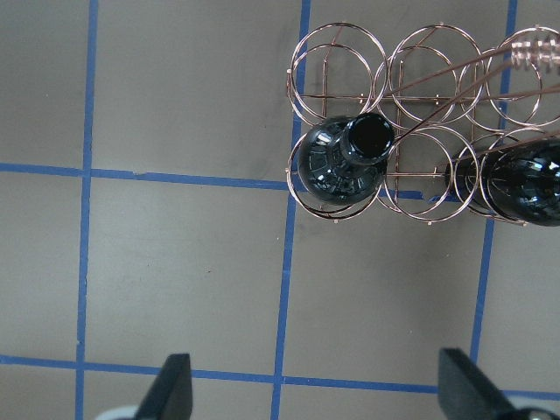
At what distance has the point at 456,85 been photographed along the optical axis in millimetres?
468

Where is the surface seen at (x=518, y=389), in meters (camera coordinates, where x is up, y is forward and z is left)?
(-0.228, 0.501, -0.291)

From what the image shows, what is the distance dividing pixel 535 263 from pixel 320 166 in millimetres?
345

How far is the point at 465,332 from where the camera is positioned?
495 millimetres

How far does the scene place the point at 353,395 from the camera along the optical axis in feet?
1.646

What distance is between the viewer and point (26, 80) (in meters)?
0.468

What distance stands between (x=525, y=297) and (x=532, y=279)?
0.079 ft

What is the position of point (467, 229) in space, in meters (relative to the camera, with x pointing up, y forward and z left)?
(-0.027, 0.483, -0.218)

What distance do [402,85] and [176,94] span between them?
0.263 metres

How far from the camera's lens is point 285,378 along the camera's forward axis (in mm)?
500

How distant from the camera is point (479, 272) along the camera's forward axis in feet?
1.601

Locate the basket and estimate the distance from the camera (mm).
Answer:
[420,115], 474 mm

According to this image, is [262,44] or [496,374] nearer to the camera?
[262,44]

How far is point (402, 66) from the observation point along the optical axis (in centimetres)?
46.7

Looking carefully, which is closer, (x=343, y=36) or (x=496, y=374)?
(x=343, y=36)

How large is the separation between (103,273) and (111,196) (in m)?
0.094

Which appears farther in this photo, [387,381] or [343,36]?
[387,381]

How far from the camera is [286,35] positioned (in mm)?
464
